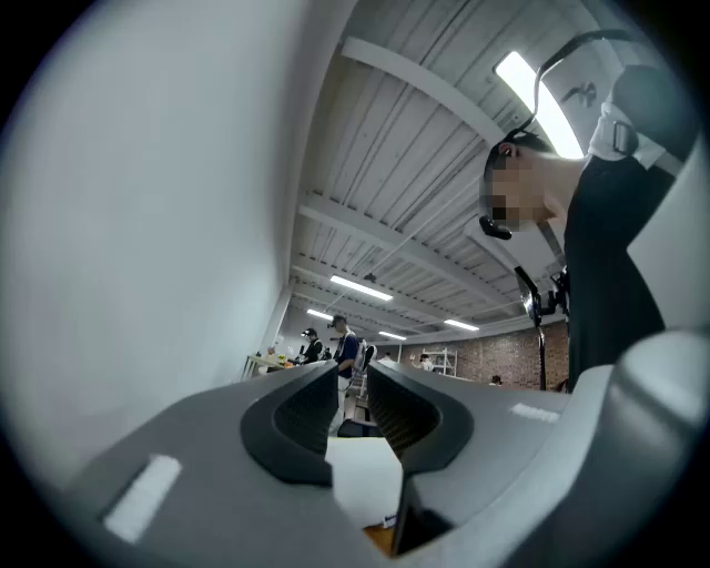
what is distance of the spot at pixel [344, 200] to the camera 214.3 centimetres.
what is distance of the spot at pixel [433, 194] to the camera 174.8 centimetres.
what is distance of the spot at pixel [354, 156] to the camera 156.2 centimetres.
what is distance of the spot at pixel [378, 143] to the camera 138.1 centimetres.
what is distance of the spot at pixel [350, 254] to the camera 316.9 centimetres.
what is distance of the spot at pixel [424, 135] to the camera 119.6 centimetres.
